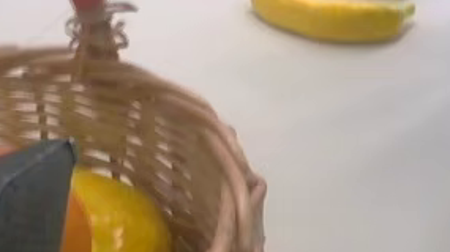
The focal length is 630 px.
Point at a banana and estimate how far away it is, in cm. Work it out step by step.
Position in the image: (329, 19)
Opposite edges: (254, 6), (405, 27)
Size in pixels = √((405 − 254)² + (27 − 6)²) = 152 px
Actual size ≈ 13.7 cm
Depth = focal length × actual size ÷ size in pixels = 630 × 13.7 ÷ 152 = 56.8 cm
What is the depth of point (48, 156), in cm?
9.2
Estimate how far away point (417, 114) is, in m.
0.42
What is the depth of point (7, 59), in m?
0.24
